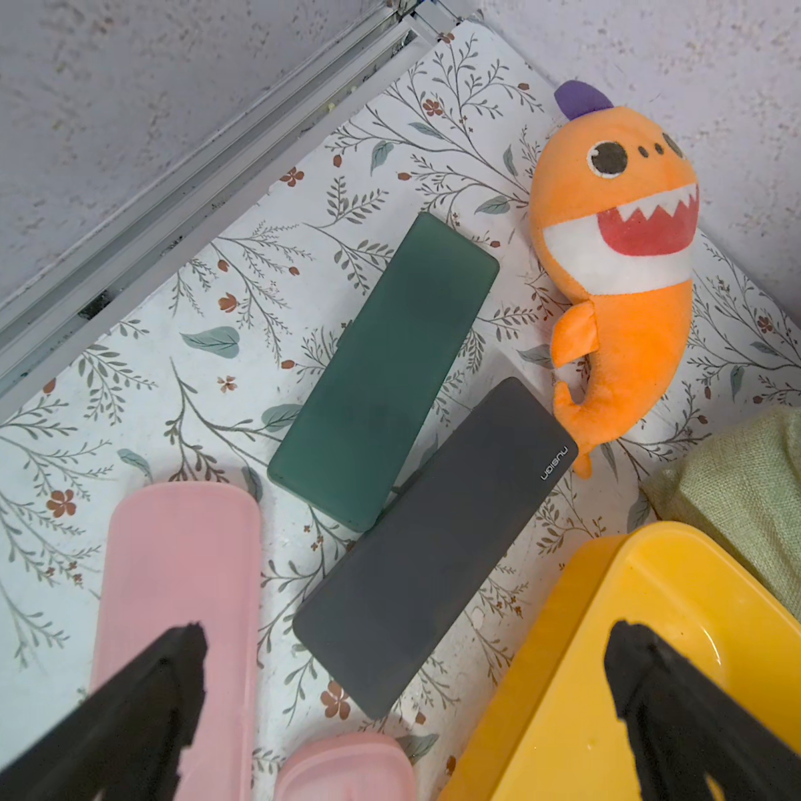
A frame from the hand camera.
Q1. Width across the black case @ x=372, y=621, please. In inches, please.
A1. roughly 2.7 inches

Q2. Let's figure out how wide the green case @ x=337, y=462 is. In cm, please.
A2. roughly 6.6 centimeters

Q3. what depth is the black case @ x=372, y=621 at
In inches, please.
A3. roughly 9.5 inches

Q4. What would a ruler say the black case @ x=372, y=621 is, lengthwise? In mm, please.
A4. roughly 190 millimeters

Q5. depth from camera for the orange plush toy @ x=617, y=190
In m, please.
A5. roughly 0.266 meters

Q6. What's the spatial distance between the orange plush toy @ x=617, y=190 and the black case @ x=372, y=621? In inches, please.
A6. roughly 10.7 inches

